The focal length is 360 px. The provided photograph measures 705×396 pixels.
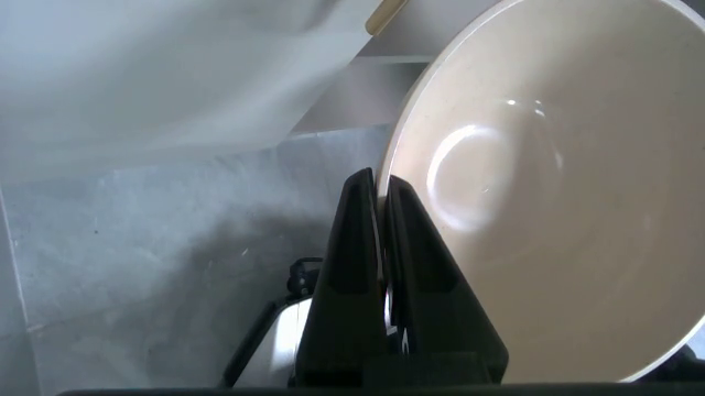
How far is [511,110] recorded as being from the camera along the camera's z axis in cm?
16.5

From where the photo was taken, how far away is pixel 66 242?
58.6cm

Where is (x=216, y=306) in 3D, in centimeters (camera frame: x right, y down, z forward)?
(-25.9, 20.3, 68.7)

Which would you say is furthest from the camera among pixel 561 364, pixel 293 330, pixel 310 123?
pixel 310 123

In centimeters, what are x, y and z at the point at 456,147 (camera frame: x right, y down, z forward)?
(4.9, -2.4, 16.5)

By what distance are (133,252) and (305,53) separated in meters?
0.558

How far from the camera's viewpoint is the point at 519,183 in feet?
0.573

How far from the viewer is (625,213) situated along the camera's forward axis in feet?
0.537

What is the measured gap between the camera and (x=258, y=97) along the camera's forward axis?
30.5 centimetres

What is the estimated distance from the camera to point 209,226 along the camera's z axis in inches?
26.92

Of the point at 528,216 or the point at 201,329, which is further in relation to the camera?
the point at 201,329

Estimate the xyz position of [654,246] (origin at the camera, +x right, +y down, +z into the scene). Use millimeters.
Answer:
(134, 20, 156)

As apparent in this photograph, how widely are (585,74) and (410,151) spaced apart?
0.084 meters

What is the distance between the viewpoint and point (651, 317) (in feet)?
0.483

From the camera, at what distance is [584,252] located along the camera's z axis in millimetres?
169

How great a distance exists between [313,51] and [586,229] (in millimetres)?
192

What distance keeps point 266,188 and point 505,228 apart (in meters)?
0.608

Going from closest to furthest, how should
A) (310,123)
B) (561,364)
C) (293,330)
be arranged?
1. (561,364)
2. (293,330)
3. (310,123)

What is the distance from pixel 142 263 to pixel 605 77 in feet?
2.299

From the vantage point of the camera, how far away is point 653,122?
0.152 meters

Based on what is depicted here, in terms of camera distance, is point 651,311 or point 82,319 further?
point 82,319

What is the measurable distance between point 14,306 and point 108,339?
141 millimetres
